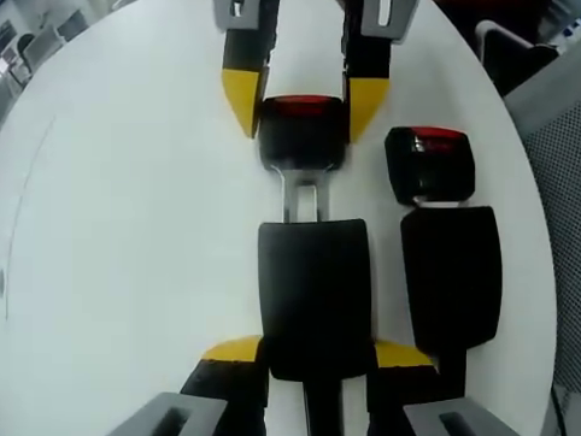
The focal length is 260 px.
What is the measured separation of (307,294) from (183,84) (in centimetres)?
20.5

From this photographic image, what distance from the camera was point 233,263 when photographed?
0.139 meters

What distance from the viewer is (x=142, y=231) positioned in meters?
0.151

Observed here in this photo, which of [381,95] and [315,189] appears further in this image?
[315,189]

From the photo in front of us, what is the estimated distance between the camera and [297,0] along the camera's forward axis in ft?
0.777

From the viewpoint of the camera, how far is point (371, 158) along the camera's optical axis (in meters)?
0.153

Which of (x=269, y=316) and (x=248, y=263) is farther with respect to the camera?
(x=248, y=263)

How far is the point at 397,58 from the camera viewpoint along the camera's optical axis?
18.5 cm

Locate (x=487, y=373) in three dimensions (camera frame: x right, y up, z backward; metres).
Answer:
(0.119, -0.098, -0.101)

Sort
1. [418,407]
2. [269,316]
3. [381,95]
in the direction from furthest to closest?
1. [381,95]
2. [269,316]
3. [418,407]

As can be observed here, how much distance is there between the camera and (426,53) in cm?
18.8

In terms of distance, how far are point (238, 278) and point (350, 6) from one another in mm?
157

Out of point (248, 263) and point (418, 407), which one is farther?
point (248, 263)

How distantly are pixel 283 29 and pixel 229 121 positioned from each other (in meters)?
0.133

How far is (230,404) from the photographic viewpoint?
0.191ft

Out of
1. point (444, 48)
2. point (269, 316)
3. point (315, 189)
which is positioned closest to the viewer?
point (269, 316)

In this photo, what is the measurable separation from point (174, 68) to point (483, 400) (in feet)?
1.223

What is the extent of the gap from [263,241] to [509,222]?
163 millimetres

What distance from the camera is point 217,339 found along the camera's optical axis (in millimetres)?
127

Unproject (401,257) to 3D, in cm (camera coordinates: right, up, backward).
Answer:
(6.2, -2.2, -13.2)

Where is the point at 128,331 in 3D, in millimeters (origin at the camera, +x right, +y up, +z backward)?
(-108, -73, -131)

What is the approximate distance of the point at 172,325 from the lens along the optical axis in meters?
0.131

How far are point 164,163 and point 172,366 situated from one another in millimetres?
135
